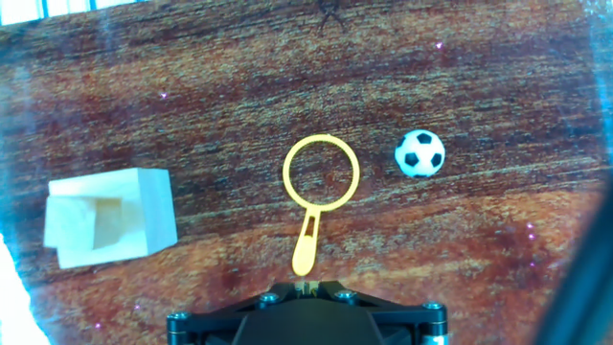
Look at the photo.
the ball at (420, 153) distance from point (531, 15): 5.6 inches.
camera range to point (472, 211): 12.9 inches.
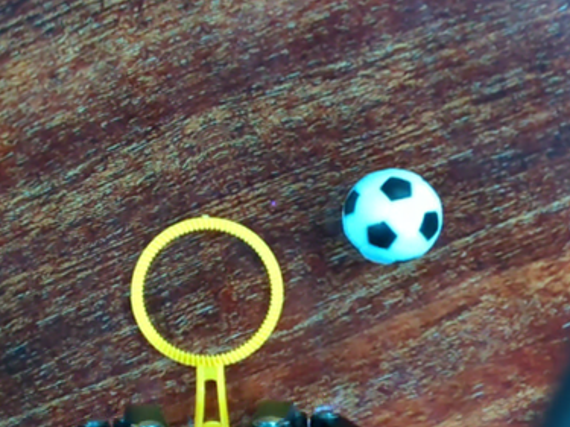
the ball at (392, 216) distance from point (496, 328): 2.9 inches.
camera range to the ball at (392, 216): 9.3 inches.
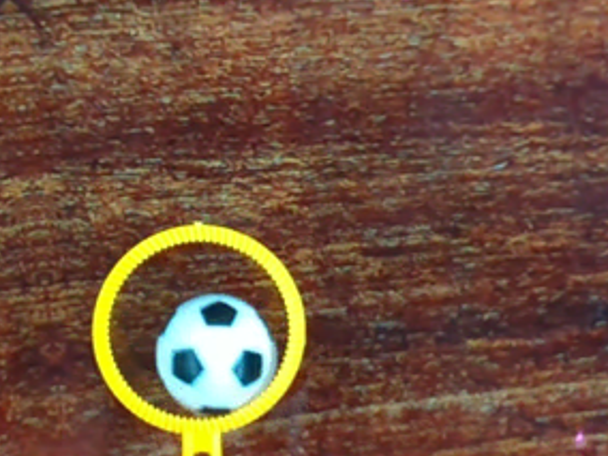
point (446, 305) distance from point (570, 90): 3.0 inches.
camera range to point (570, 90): 12.4 inches.
